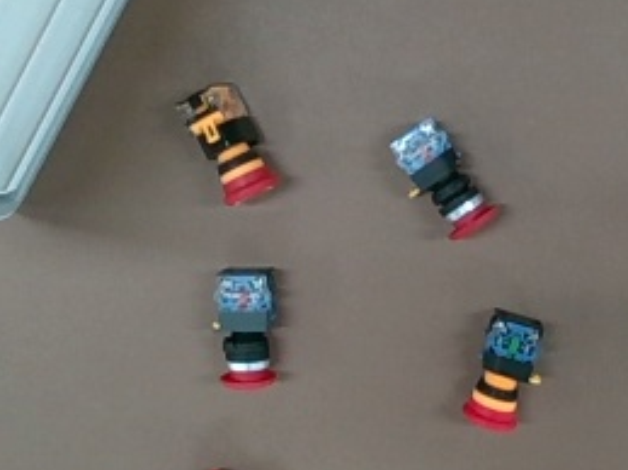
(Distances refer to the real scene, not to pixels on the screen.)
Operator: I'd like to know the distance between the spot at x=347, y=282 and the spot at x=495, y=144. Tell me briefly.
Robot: That's roughly 13.8 centimeters.
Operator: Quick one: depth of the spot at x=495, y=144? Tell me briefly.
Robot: Estimated at 62.1 centimeters.
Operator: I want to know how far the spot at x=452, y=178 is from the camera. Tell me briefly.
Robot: Close to 60.9 centimeters.
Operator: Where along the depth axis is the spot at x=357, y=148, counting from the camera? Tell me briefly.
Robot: Depth: 63.4 centimeters.
